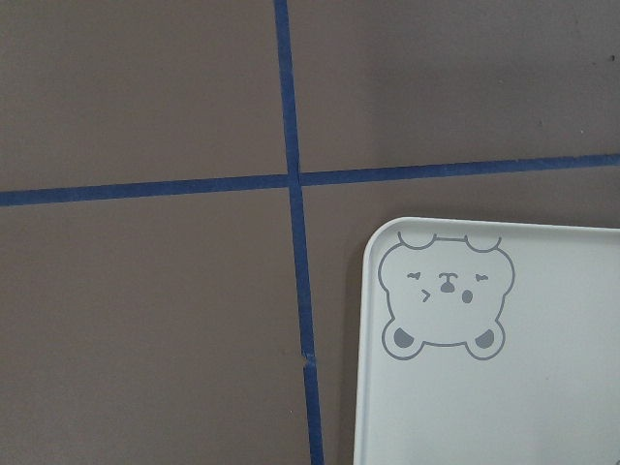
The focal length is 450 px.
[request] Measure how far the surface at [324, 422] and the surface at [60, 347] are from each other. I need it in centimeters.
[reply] 19.9
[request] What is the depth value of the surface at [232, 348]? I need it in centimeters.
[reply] 33.3
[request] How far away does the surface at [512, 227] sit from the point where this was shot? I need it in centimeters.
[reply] 35.9
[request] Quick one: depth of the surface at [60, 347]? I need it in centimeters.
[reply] 31.6
